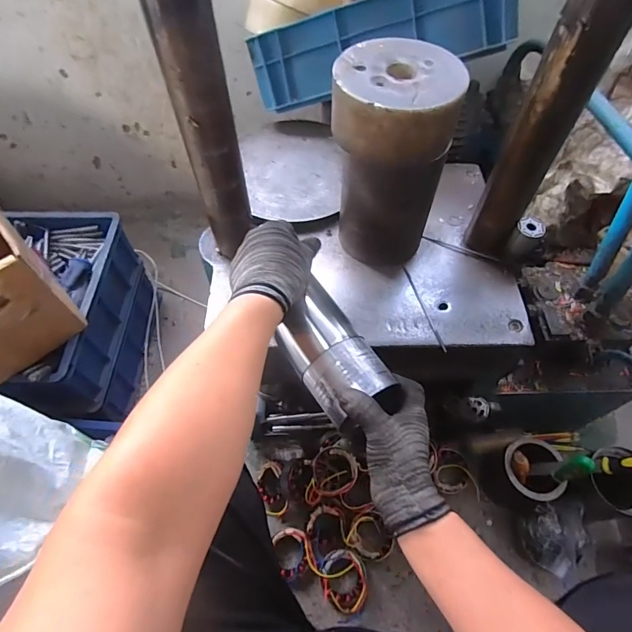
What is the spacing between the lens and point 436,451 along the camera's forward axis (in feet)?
2.816

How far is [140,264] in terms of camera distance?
100.8cm

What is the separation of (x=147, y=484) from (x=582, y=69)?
0.540m

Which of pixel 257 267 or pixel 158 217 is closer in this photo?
pixel 257 267

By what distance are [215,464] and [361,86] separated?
401 mm

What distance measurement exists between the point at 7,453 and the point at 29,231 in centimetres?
57.3

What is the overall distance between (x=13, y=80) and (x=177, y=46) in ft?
2.939

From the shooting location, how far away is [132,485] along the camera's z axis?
25.2cm

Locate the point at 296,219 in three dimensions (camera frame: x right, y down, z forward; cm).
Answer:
(-3.0, -15.3, 66.0)

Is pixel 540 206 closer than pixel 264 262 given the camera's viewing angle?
No

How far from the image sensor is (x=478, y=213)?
613 mm

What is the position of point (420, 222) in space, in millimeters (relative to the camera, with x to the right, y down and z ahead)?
(157, -138, 610)

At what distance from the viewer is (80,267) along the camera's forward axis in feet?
2.745

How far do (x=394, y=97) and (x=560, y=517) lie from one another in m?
0.795

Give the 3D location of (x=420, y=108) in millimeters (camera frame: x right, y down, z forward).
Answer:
(107, -211, 419)

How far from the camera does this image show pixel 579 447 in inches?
35.84

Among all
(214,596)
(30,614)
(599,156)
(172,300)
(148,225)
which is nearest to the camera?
(30,614)

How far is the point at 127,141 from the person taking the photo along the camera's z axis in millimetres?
1177

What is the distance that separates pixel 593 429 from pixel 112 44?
1456 millimetres

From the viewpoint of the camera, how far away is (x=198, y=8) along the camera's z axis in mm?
372

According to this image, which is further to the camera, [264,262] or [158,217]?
[158,217]

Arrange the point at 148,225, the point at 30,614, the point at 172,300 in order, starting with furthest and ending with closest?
the point at 148,225 > the point at 172,300 > the point at 30,614

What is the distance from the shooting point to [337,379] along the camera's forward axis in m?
0.448
